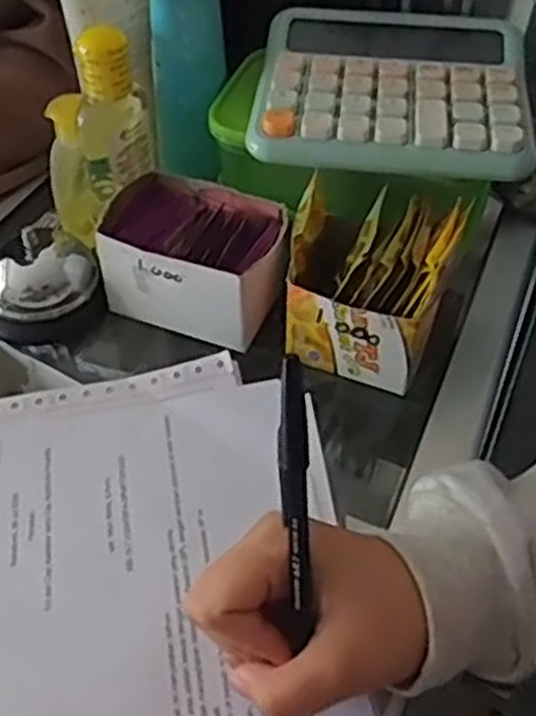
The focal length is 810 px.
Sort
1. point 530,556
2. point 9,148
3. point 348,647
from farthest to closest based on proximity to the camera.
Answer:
point 9,148 → point 530,556 → point 348,647

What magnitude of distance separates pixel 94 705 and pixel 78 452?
0.122 metres

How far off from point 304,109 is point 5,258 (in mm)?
202

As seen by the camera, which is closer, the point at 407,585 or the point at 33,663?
the point at 407,585

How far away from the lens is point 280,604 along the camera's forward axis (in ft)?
1.035

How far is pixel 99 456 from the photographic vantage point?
16.57 inches

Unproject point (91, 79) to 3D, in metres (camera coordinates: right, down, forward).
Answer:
(-0.097, -0.153, 0.429)

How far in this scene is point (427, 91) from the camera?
0.421 metres

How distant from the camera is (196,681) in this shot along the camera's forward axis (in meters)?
0.351

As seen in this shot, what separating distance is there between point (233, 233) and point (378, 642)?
240 mm

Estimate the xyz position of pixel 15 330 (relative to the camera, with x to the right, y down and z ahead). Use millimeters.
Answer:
(-148, -16, 474)

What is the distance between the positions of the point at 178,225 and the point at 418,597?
24.7cm

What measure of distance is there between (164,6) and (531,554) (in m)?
0.324

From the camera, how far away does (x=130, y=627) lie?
36.4 centimetres

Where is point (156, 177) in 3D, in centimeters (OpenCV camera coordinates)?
(-6.9, -11.1, 48.8)

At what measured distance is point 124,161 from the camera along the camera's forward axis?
46.9 centimetres

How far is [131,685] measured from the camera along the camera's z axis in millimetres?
351

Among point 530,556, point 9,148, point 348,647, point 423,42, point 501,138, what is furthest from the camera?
point 9,148

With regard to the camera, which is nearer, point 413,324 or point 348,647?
point 348,647

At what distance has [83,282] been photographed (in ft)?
1.574

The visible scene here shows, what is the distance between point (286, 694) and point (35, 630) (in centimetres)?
12.2

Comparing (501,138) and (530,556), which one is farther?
(501,138)

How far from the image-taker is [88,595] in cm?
37.2
